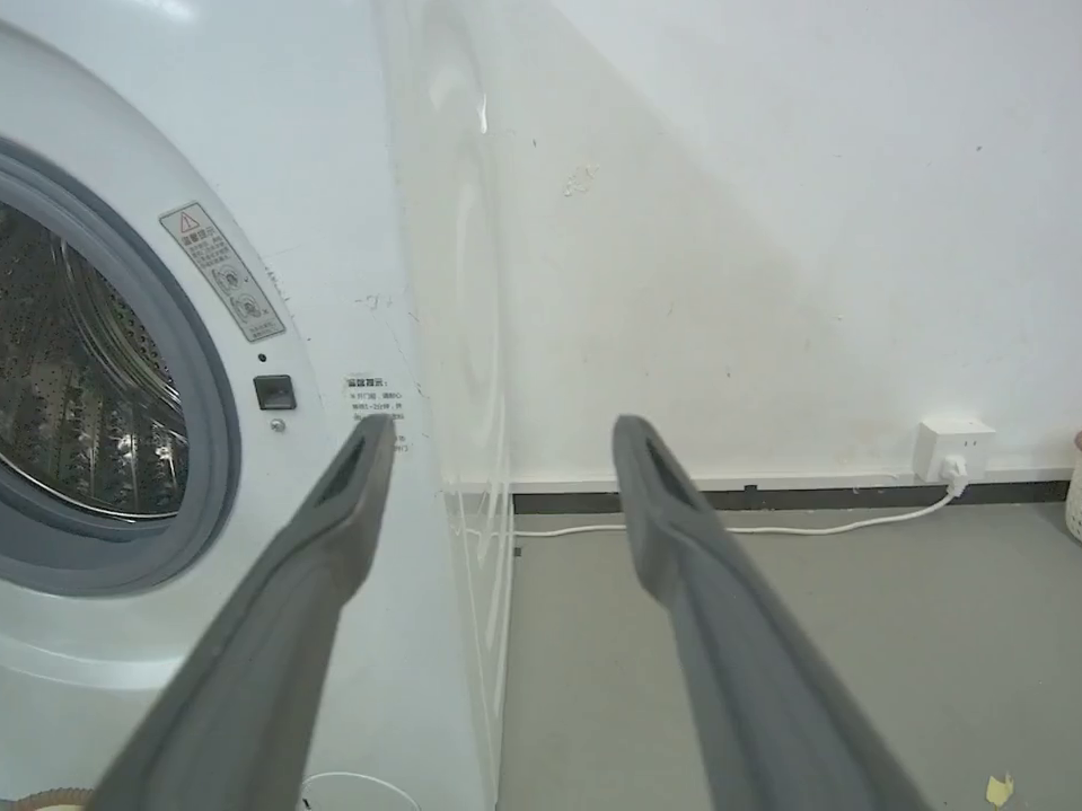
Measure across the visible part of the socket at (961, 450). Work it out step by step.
True size ≈ 10.8 cm
Edges: (915, 450), (988, 450)
Size in the image = 988 - 915 = 73 px
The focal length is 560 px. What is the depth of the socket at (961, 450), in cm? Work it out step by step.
Depth = focal length · true size / size in the image = 560 · 10.8 / 73 = 82.8 cm
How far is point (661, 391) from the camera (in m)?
0.853
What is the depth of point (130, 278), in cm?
30.9
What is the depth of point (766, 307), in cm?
78.6
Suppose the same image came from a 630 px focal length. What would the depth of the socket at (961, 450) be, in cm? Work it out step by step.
Depth = focal length · true size / size in the image = 630 · 10.8 / 73 = 93.2 cm
